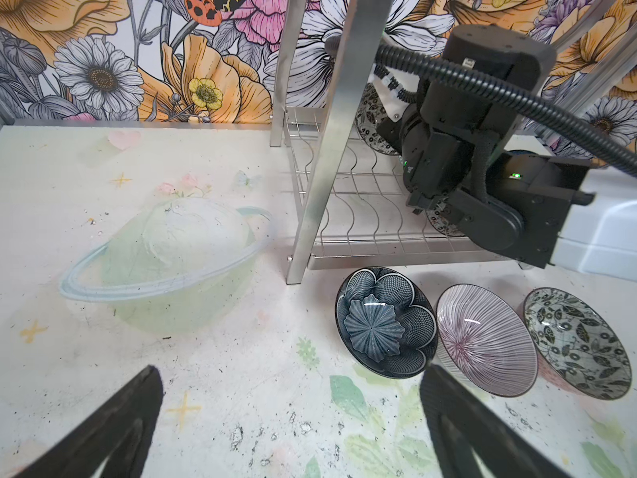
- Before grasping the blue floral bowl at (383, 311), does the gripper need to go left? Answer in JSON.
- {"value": false}
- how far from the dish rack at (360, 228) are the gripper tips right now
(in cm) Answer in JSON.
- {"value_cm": 35.9}
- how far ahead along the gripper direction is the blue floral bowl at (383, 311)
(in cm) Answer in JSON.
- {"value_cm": 20.1}
